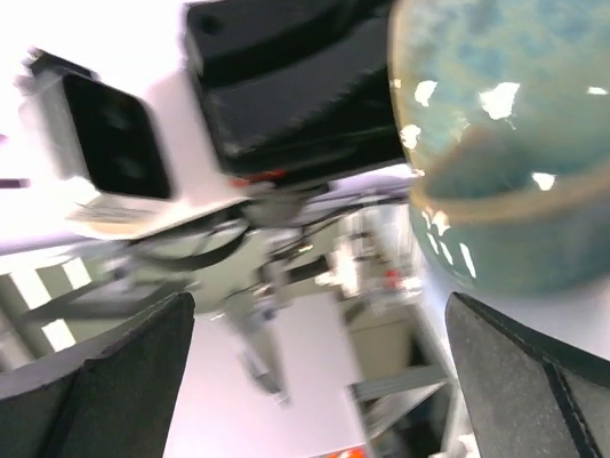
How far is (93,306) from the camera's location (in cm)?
69.1

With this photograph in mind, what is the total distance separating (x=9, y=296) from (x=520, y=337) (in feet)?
9.714

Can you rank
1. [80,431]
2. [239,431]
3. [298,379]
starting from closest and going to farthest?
[80,431] < [239,431] < [298,379]

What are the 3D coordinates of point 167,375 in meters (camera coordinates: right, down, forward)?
(-0.037, 0.040, 0.122)

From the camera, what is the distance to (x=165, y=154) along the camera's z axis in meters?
0.166

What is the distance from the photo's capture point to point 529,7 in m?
0.086

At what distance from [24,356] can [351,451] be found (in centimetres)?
200.2

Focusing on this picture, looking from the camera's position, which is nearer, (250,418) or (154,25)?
(154,25)

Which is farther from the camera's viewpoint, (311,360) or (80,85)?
(311,360)

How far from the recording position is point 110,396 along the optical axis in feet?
0.299

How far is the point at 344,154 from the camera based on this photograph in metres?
0.167

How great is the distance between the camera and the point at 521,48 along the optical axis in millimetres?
88

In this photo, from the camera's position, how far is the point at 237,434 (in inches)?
84.56

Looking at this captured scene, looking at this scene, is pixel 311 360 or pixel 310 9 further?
pixel 311 360

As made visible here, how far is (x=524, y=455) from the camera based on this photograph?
87mm

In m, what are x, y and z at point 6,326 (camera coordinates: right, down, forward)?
(-1.698, 0.553, 2.580)

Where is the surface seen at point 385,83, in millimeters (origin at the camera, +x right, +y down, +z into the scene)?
(27, -48, 147)

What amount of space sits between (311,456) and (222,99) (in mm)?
2317

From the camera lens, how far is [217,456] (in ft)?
6.886

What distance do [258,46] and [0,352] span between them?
10.067 feet

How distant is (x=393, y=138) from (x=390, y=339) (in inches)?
107.44

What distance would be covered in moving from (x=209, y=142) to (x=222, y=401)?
7.376ft

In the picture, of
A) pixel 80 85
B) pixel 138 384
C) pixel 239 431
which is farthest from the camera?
pixel 239 431
